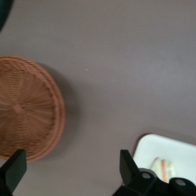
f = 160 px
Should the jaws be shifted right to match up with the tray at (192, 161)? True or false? true
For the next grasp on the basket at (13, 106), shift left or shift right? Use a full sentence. Relative to my fingers, the basket at (13, 106) is on my left.
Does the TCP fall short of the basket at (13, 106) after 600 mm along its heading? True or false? false
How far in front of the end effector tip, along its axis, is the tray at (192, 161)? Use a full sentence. Measured along the approach axis, the fingertips are short of the tray at (192, 161) by 9.5 in.
